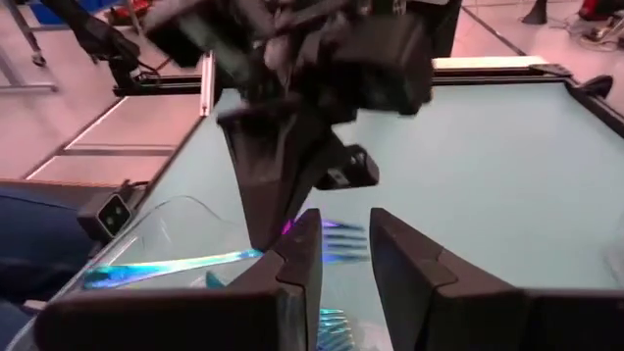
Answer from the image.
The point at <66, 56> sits 354.0cm from the camera.
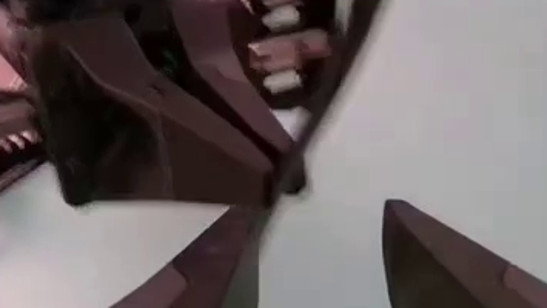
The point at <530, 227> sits 31.7cm from the camera.
